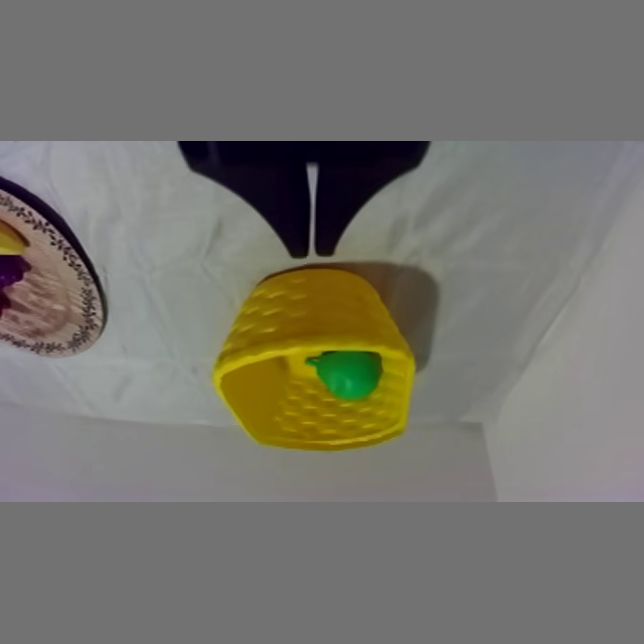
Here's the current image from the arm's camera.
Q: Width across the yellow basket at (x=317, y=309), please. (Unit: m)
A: 0.176m
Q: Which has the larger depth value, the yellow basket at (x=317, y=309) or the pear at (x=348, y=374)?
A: The pear
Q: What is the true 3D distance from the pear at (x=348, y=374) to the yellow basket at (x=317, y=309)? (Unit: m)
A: 0.117m
